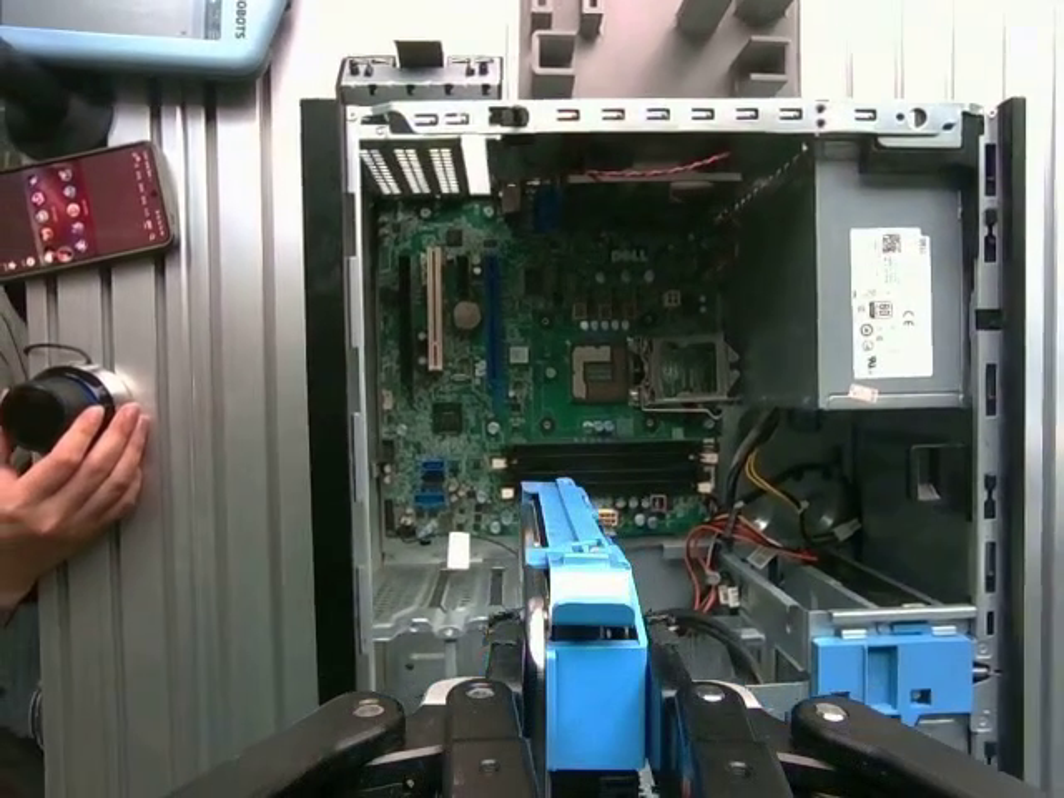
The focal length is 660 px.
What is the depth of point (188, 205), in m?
0.485
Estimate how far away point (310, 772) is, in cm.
8.9
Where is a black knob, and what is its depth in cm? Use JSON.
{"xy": [42, 408], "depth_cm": 43.8}
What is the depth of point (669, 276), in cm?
47.9
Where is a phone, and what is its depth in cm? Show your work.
Location: (83, 208)
Edge pixels: (72, 156), (93, 263)
Size in pixels = sqrt((93 - 72)**2 + (263 - 156)**2) = 109 px
Real size ~ 7.9 cm
Depth = focal length * real size / size in pixels = 660 * 7.9 / 109 = 47.8 cm
